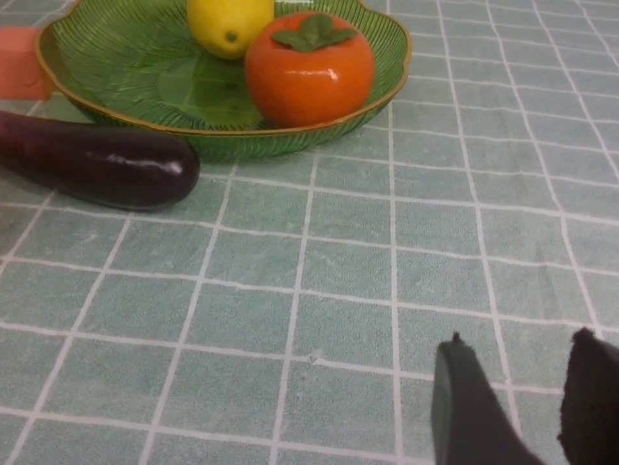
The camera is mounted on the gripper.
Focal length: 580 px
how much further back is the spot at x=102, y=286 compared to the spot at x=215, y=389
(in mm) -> approx. 37 millimeters
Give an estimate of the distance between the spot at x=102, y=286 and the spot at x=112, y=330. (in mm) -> approx. 28 millimeters
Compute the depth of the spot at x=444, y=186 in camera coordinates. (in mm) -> approx. 355 millimeters
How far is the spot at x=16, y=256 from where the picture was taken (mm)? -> approx. 289 millimeters
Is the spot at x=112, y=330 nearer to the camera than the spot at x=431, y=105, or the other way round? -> the spot at x=112, y=330
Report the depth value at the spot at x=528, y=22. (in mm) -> approx. 551 millimeters
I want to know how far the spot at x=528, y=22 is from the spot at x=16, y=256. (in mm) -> approx. 481 millimeters
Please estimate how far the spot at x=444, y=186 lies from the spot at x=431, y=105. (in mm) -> approx. 96 millimeters
